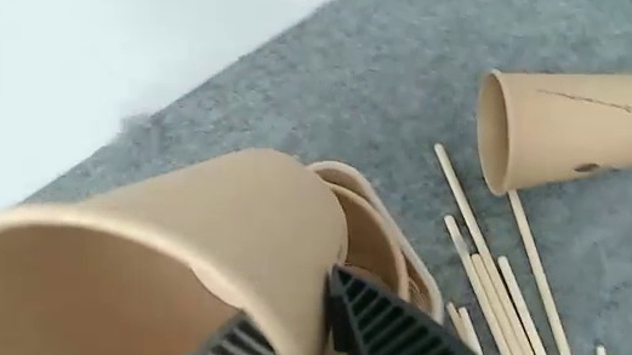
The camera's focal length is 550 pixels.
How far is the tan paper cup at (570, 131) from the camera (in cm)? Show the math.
Real size ≈ 5.8 cm
Edge pixels: (570, 74), (570, 178)
Apparent size = 178 − 74 = 104 px
Depth = focal length × real size ÷ apparent size = 550 × 5.8 ÷ 104 = 30.7 cm
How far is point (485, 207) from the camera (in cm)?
34.2
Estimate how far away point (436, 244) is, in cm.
33.8
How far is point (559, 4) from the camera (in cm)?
39.0
